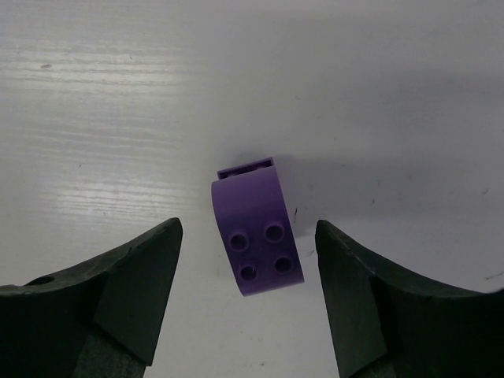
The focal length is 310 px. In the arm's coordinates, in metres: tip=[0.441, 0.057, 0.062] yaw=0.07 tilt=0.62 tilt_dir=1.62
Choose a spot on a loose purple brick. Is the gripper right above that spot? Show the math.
Loose purple brick: at (253, 228)
Spot straight below the gripper: (246, 225)
Offset right in the image ≈ 0.003 m
Offset up in the image ≈ 0.003 m
Image right, in the arm's axes = (cos(yaw), sin(yaw)) = (cos(0.07), sin(0.07)) = (0.998, 0.070)
Image up, in the arm's axes = (-sin(yaw), cos(yaw)) = (-0.070, 0.998)
Move = offset right * image right + offset up * image up = 0.003 * (0.998, 0.070) + 0.003 * (-0.070, 0.998) = (0.003, 0.003) m
Target = tip + move = (0.441, 0.057) + (0.003, 0.003) = (0.444, 0.060) m
Length of the move = sqrt(0.003^2 + 0.003^2) = 0.004 m
Lined up (within 0.02 m)? 0.004 < 0.02, so yes
